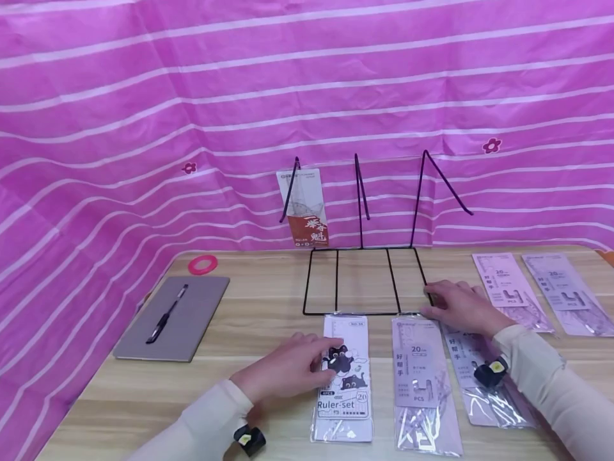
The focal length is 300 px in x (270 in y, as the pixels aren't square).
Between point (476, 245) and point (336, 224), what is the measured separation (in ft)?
1.110

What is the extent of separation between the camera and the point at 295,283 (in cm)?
66.2

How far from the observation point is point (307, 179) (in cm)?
56.5

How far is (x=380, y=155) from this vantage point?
1.831 ft

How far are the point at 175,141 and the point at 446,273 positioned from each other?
620 millimetres

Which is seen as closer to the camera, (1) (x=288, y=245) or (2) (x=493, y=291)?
(2) (x=493, y=291)

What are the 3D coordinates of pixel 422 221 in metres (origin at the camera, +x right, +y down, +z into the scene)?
(0.257, -0.022, 0.649)

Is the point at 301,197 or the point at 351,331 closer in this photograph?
the point at 351,331

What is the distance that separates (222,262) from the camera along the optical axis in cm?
75.4

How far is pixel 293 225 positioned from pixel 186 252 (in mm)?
325

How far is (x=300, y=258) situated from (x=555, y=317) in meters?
0.521

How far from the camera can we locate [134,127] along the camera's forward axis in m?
0.492

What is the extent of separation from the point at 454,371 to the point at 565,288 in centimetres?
31.4

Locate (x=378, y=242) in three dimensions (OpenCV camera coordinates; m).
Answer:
(0.176, 0.032, 0.717)

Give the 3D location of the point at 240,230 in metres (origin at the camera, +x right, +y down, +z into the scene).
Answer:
(-0.161, -0.001, 0.730)

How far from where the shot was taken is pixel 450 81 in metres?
0.478

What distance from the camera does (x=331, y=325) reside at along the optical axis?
1.826ft

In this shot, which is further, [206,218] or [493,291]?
[206,218]

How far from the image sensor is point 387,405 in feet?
1.463

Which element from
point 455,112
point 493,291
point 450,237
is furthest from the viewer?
point 450,237

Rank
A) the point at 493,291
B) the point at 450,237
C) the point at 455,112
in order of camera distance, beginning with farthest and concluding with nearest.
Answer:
the point at 450,237 → the point at 493,291 → the point at 455,112

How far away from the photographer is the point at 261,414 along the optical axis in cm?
45.2

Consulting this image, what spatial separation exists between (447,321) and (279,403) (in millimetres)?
307
